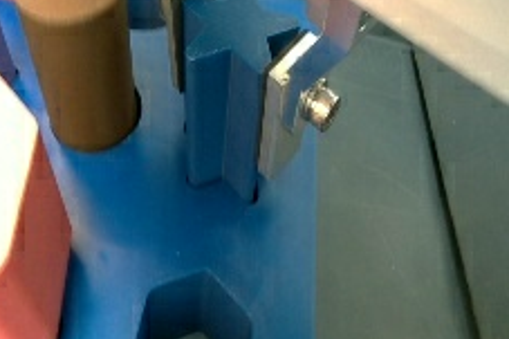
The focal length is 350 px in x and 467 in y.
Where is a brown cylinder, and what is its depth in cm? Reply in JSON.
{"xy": [70, 3], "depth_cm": 12.4}
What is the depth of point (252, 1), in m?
0.131
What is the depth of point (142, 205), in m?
0.148
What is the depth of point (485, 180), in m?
0.214
